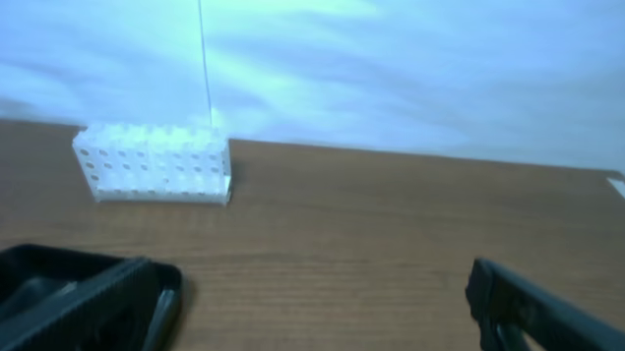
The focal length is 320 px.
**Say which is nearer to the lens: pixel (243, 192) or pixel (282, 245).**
pixel (282, 245)

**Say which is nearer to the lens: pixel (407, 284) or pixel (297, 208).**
pixel (407, 284)

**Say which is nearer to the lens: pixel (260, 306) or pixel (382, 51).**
pixel (260, 306)

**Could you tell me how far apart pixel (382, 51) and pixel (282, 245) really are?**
around 12.9 in

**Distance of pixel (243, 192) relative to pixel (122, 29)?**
around 12.5 in

